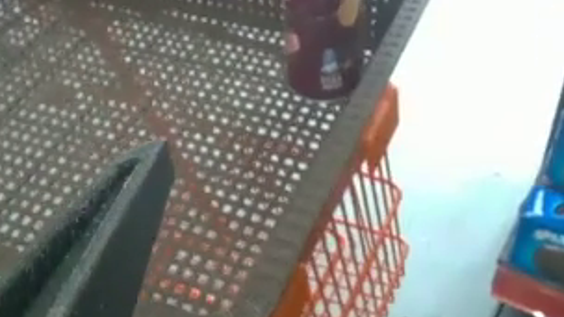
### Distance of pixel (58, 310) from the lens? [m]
0.087

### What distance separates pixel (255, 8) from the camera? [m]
0.527

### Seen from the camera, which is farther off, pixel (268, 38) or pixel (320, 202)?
pixel (268, 38)

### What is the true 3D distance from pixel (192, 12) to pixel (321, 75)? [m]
0.177

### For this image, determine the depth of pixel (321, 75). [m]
0.429

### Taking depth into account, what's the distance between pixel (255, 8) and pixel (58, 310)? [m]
0.463

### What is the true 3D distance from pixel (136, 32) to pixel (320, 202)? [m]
0.297

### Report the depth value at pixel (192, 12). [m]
0.554

